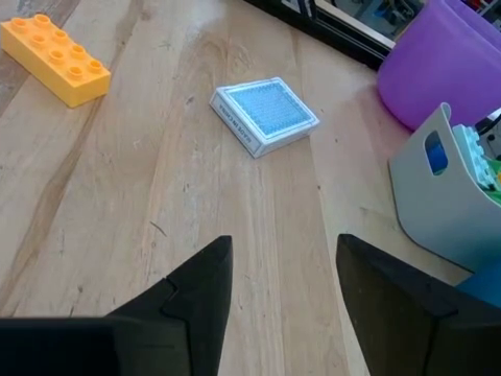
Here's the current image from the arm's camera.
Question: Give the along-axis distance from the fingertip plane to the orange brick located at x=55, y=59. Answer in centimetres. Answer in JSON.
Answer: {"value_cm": 13.2}

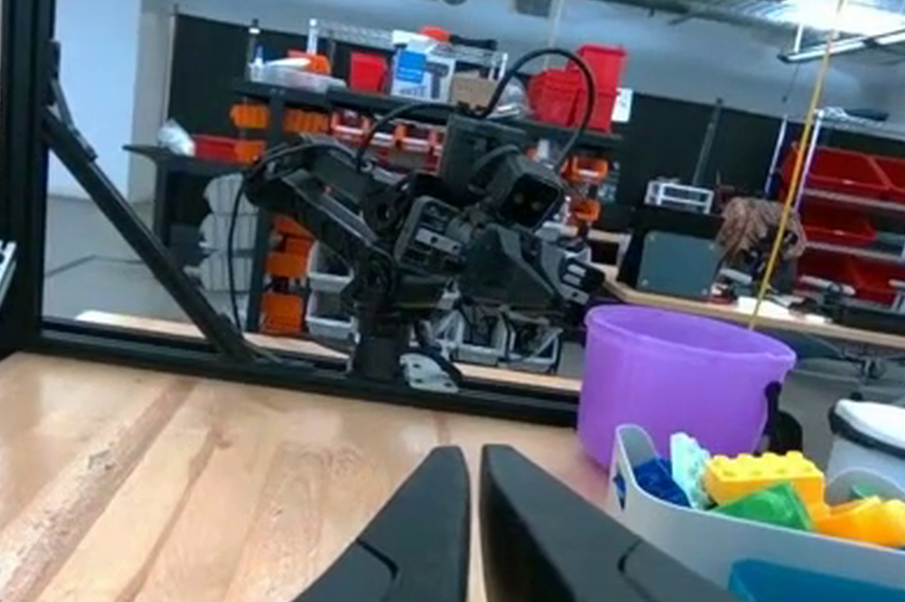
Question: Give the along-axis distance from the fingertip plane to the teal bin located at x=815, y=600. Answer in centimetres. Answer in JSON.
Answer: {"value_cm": 23.9}

